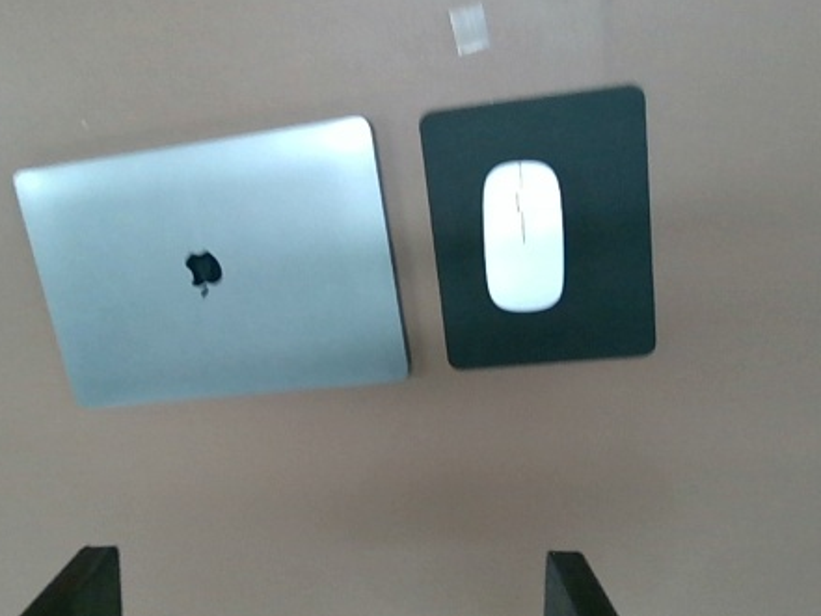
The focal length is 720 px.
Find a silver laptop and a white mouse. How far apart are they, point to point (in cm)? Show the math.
Silver laptop: at (211, 267), depth ≈ 58.8 cm
White mouse: at (520, 192), depth ≈ 54.3 cm
Gap across the image ≈ 24.9 cm
Depth gap = 58.8 - 54.3 = 4.5 cm
Straight-line distance = sqrt(gap across the image^2 + depth gap^2) = sqrt(24.9^2 + 4.5^2) = 25.3 cm
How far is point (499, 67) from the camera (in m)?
0.52
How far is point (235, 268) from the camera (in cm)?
58.5
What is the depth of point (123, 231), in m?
0.59
